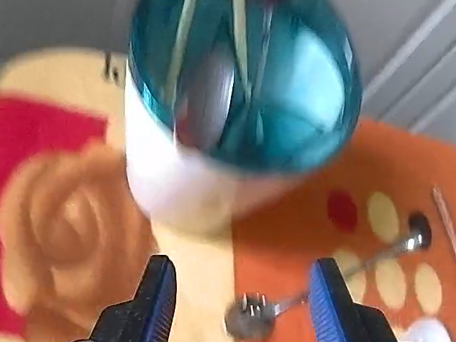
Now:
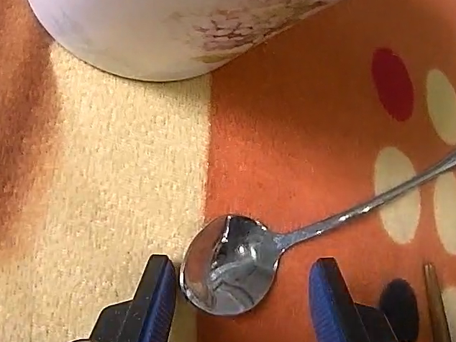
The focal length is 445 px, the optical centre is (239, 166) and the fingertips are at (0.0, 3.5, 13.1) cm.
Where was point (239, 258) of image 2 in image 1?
[254, 315]
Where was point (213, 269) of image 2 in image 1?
[239, 319]
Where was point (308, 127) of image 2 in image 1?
[289, 247]
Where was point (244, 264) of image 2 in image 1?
[257, 318]
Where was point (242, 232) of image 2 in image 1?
[254, 303]
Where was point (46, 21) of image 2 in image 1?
[146, 210]
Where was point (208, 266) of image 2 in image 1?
[236, 317]
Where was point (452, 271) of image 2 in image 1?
[394, 317]
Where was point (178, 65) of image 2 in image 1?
[215, 229]
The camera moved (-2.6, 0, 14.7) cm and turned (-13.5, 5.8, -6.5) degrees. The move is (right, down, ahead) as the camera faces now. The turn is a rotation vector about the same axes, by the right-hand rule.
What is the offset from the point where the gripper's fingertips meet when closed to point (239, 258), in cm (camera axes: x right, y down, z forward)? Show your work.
In image 1: (254, 315)
Lens distortion: too large to triangulate
Depth by eye ≈ 13.1 cm
Right of the camera = (x − centre x) × depth ÷ focal length = (239 − 239) × 13.1 ÷ 445 = 0.0 cm
Down from the camera = (y − centre y) × depth ÷ focal length = (258 − 166) × 13.1 ÷ 445 = 2.7 cm
Offset = (right, down, depth) − fingertips = (0.0, 2.7, 13.1) − (0.0, 3.5, 13.1) = (0.0, -0.8, 0.0) cm
If I closed now, would that point be between the fingertips? yes
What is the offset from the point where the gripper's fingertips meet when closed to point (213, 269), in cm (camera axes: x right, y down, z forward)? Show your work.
In image 1: (239, 319)
Lens distortion: too large to triangulate
Depth by eye ≈ 12.7 cm
Right of the camera = (x − centre x) × depth ÷ focal length = (213 − 239) × 12.7 ÷ 445 = -0.7 cm
Down from the camera = (y − centre y) × depth ÷ focal length = (269 − 166) × 12.7 ÷ 445 = 2.9 cm
Offset = (right, down, depth) − fingertips = (-0.7, 2.9, 12.7) − (0.0, 3.5, 13.1) = (-0.7, -0.6, -0.4) cm
If I closed now, would that point be between the fingertips? yes
